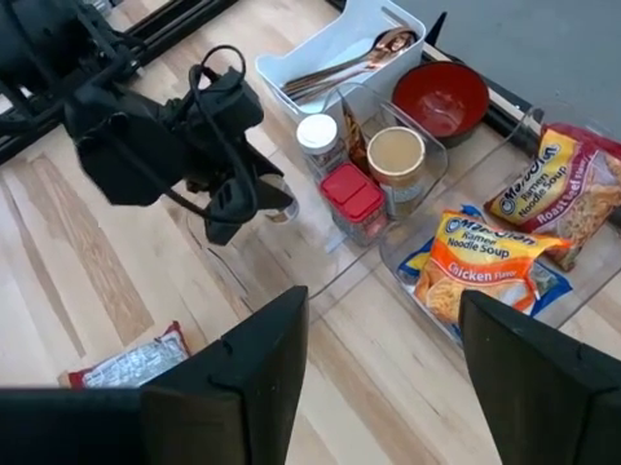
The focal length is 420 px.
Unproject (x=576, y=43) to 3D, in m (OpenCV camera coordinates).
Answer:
(1.045, -0.747, 1.561)

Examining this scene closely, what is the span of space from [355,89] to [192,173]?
0.737ft

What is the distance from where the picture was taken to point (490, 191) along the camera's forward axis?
49.7cm

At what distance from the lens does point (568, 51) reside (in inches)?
61.19

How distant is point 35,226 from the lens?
2.127 feet

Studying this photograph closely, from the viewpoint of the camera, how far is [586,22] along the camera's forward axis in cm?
158.8

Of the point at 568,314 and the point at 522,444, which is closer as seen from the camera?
the point at 522,444

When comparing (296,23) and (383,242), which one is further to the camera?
(296,23)

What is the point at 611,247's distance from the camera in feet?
1.440

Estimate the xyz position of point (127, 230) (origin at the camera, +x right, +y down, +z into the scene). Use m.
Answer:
(-0.252, -0.003, 0.606)

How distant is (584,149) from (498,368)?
0.413m

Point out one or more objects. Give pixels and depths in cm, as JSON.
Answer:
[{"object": "tan-lidded jar", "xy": [395, 154], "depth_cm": 42.2}, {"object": "red bowl", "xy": [441, 96], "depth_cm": 53.0}]

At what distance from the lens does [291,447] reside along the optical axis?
1.462 ft

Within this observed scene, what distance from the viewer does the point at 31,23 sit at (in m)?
0.302

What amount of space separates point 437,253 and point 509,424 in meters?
0.355

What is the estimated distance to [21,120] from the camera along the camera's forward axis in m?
0.691

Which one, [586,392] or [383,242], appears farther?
[383,242]

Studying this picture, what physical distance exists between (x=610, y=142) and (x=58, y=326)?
0.680 meters
